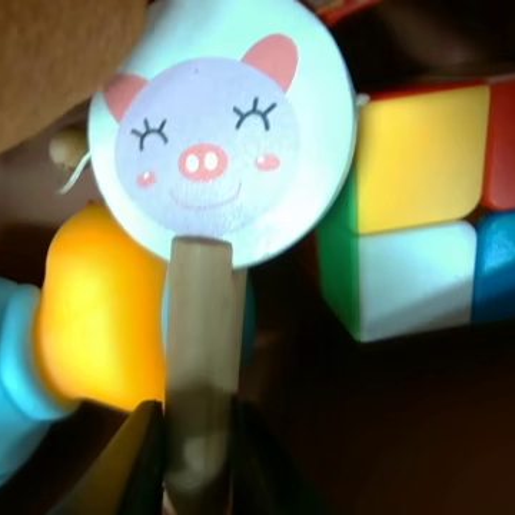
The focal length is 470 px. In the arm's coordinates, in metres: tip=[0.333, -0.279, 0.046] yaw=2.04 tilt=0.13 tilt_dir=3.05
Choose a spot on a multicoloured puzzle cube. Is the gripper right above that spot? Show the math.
Multicoloured puzzle cube: pixel (452, 241)
Spot straight below the gripper: (197, 423)
Gap right in the image ≈ 0.056 m
Gap up in the image ≈ 0.035 m
Image right, in the arm's axes = (cos(yaw), sin(yaw)) = (cos(2.04), sin(2.04)) = (-0.452, 0.892)
Image up, in the arm's axes = (-sin(yaw), cos(yaw)) = (-0.892, -0.452)
Move = gap right * image right + gap up * image up = 0.056 * (-0.452, 0.892) + 0.035 * (-0.892, -0.452) = (-0.057, 0.034) m
Target = tip + move = (0.333, -0.279) + (-0.057, 0.034) = (0.276, -0.245) m
Distance to move = sqrt((-0.057)^2 + 0.034^2) = 0.066 m
Lined up (within 0.02 m)? 0.066 >= 0.02, so no
